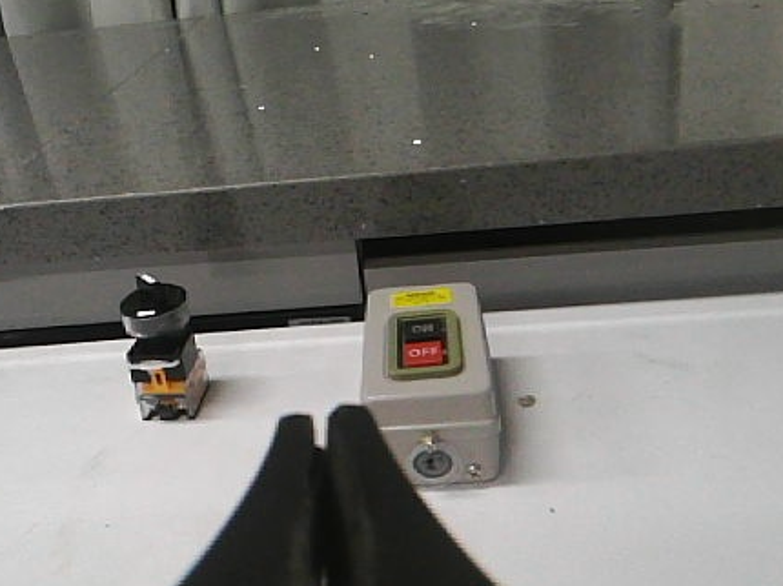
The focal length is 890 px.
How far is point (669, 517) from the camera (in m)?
0.362
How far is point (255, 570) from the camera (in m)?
0.076
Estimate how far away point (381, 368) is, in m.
0.398
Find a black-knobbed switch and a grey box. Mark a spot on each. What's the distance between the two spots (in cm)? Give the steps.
Black-knobbed switch: at (159, 350), depth ≈ 45.1 cm
Grey box: at (430, 384), depth ≈ 38.1 cm
Offset across the image ≈ 12.8 cm
Depth offset = 45.1 - 38.1 = 7.0 cm
Distance = √(offset across the image² + depth offset²) = √(12.8² + 7.0²) = 14.6 cm
